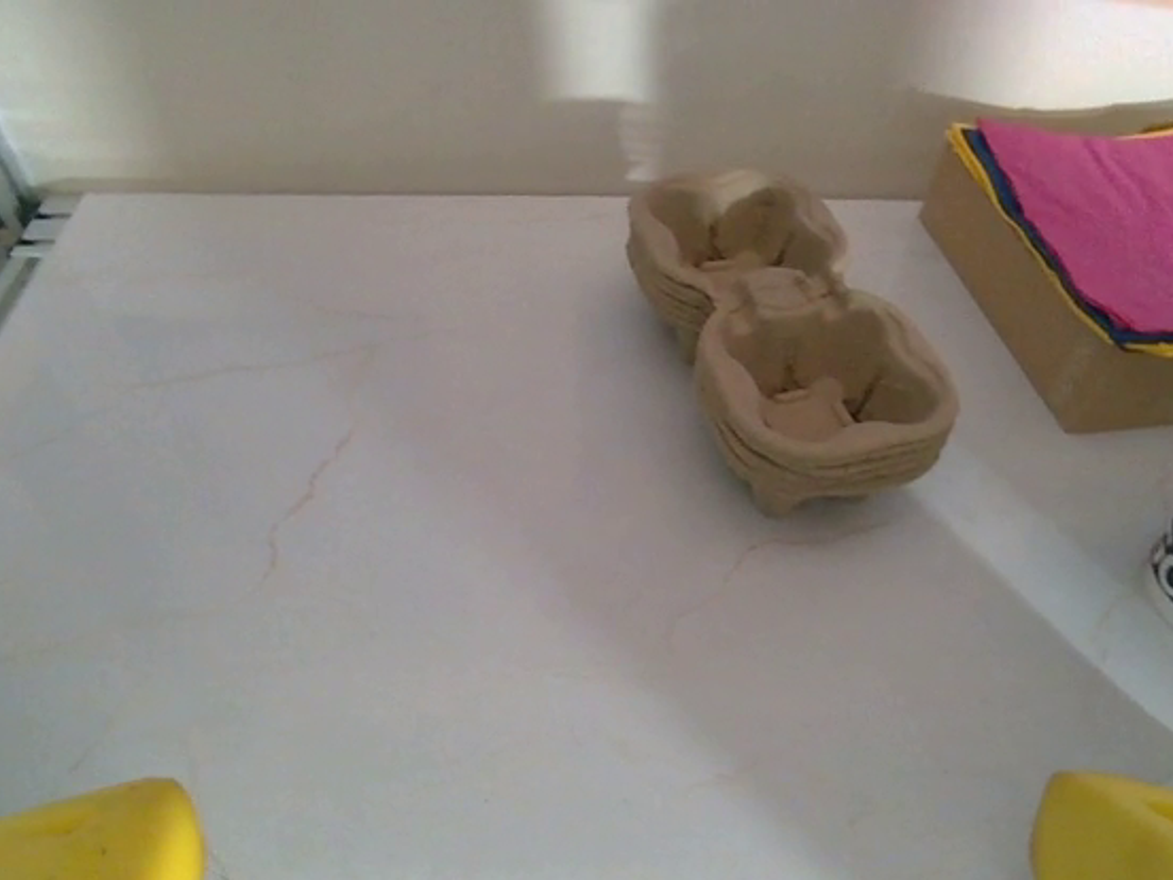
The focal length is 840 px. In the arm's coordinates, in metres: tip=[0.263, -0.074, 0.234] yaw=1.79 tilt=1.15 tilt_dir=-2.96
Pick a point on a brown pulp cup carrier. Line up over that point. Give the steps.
Brown pulp cup carrier: pixel (827, 398)
Where the gripper would land: below the image
Offset right in the image ≈ 0.121 m
Offset up in the image ≈ 0.272 m
Image right, in the arm's axes = (cos(yaw), sin(yaw)) = (cos(1.79), sin(1.79)) = (-0.217, 0.976)
Image up, in the arm's axes = (-sin(yaw), cos(yaw)) = (-0.976, -0.217)
Move = offset right × image right + offset up × image up = 0.121 × (-0.217, 0.976) + 0.272 × (-0.976, -0.217) = (-0.292, 0.059) m
Goal = tip + move = (0.263, -0.074) + (-0.292, 0.059) = (-0.029, -0.015) m
Length of the move = √((-0.292)² + 0.059²) = 0.298 m
Lined up already (within 0.02 m)? 0.298 ≥ 0.02, so no
